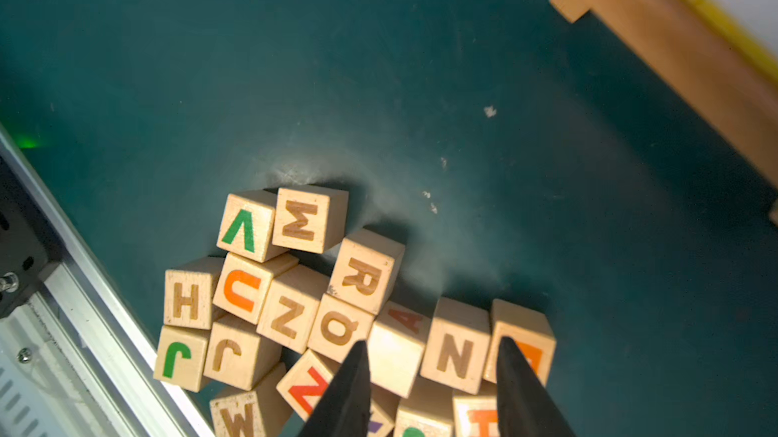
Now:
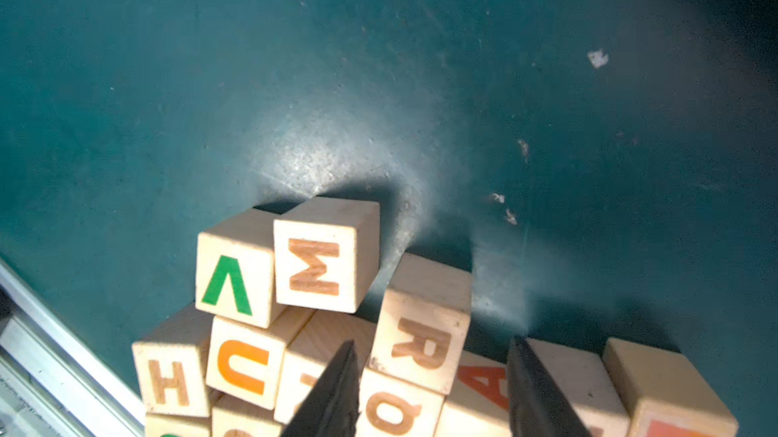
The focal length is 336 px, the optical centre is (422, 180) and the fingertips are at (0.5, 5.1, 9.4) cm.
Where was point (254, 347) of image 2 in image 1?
[252, 275]
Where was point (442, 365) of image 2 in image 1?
[374, 292]
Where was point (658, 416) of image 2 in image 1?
[507, 334]
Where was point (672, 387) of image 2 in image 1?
[521, 320]
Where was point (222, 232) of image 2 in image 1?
[243, 195]
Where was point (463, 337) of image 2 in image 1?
[389, 273]
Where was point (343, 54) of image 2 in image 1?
[336, 95]
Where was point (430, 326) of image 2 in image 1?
[369, 264]
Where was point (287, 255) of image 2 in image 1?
[283, 211]
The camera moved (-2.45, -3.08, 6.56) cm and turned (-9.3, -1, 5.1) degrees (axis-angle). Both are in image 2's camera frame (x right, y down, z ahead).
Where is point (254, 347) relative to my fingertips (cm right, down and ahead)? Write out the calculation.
Match in image 1: (252, 275)
Lens distortion: small
Corrected for the turn = (252, 275) rotated by (9.3, 1, -5.1) degrees = (271, 231)
Disparity in y = 231 - 347 = -116 px
Pixels from centre = 231 - 180 = 51 px
Depth = (focal length * move down - pixels from centre * move ahead) / disparity = (336 * (-3.08) - 51 * 6.56) / (-116) = (-1034.88 - 334.56) / (-116) = -1369.44 / (-116) = 11.8 cm
Right of the camera: about -6.0 cm
Down from the camera: about 5.4 cm
Offset = (right, down, depth) - fingertips = (-6.0, 5.4, 11.8) - (0.5, 5.1, 9.4) = (-6.5, 0.3, 2.4) cm
Between the fingers? no
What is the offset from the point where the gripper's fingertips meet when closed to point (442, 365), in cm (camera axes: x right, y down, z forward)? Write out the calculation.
Match in image 1: (374, 292)
Lens distortion: small
Corrected for the turn = (374, 292) rotated by (9.3, 1, -5.1) degrees = (389, 237)
Disparity in y = 237 - 365 = -128 px
Pixels from centre = 237 - 180 = 57 px
Depth = (focal length * move down - pixels from centre * move ahead) / disparity = (336 * (-3.08) - 57 * 6.56) / (-128) = (-1034.88 - 373.92) / (-128) = -1408.8 / (-128) = 11.0 cm
Right of the camera: about 0.6 cm
Down from the camera: about 5.7 cm
Offset = (right, down, depth) - fingertips = (0.6, 5.7, 11.0) - (0.5, 5.1, 9.4) = (0.1, 0.6, 1.6) cm
Between the fingers? maybe
